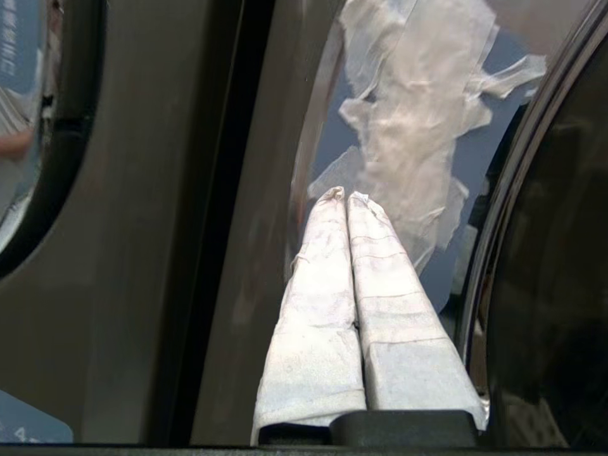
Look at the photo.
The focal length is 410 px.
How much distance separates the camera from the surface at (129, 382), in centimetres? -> The camera is 32.4 centimetres from the surface at (129, 382).
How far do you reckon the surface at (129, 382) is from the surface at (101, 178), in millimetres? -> Around 161 millimetres.
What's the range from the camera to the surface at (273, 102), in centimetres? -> I'd say 22.5 centimetres.
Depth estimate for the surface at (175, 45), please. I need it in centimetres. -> Looks like 23.9 centimetres.
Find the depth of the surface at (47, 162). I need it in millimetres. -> Roughly 289 millimetres from the viewpoint.
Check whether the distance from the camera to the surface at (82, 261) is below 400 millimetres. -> Yes.
